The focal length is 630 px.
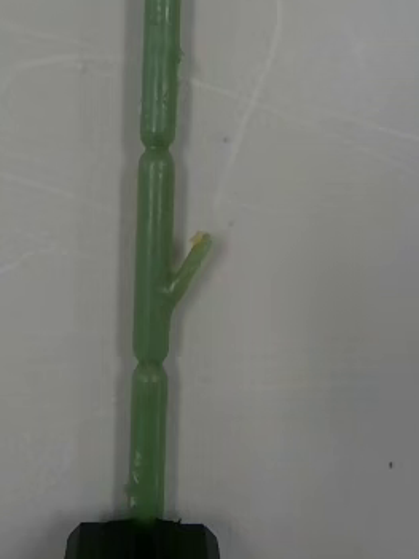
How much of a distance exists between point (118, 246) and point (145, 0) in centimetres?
4.0

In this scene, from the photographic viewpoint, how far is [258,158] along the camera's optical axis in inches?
4.12

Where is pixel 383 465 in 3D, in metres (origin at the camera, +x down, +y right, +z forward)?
(0.032, 0.030, 0.114)

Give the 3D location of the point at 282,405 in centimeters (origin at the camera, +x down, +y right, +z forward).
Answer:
(2.1, 1.2, 11.0)

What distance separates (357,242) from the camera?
109mm

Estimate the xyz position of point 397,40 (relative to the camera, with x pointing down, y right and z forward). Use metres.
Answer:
(-0.041, 0.032, 0.106)

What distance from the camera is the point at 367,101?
107mm

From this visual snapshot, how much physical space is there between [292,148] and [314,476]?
56 millimetres

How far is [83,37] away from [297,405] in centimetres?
7.1

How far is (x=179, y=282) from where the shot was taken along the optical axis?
10.4cm

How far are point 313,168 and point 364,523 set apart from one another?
2.45 inches

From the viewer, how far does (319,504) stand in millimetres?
113

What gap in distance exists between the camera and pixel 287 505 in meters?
0.112

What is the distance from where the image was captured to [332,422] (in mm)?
112

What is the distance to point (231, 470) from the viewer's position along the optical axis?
0.360 feet

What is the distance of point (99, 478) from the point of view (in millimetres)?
106

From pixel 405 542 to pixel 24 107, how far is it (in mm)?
99

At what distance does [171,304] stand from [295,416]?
1.14 inches
